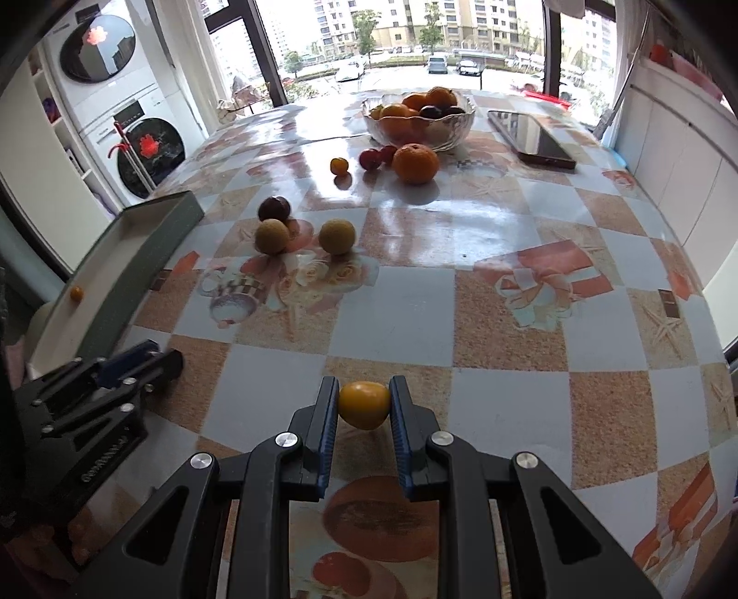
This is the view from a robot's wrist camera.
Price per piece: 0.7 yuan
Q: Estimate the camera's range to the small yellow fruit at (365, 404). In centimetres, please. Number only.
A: 10.3
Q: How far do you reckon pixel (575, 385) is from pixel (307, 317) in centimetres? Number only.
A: 15.7
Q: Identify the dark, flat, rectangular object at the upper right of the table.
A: It looks like a smartphone lying flat.
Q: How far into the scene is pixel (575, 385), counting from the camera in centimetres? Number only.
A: 11.4
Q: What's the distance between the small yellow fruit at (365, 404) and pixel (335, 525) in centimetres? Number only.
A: 6.2
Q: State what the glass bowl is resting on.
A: The glass bowl is on the table with the checkered covering.
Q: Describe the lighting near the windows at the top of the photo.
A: Bright daylight comes through the windows, leaving the outside washed out and glare on the table.
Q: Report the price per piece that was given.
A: 0.7 yuan
